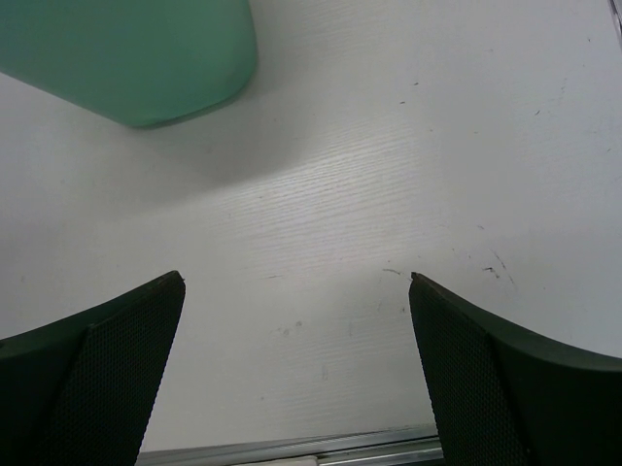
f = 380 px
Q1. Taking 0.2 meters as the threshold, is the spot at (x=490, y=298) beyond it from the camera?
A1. Yes

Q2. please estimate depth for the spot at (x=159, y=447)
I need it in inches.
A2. Approximately 15.3 inches

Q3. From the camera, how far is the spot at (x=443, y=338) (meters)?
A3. Approximately 0.111 meters

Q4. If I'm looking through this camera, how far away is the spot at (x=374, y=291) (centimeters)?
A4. Approximately 35.5 centimeters

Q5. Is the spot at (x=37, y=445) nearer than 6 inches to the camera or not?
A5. Yes

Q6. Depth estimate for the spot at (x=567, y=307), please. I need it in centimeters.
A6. Approximately 32.3 centimeters

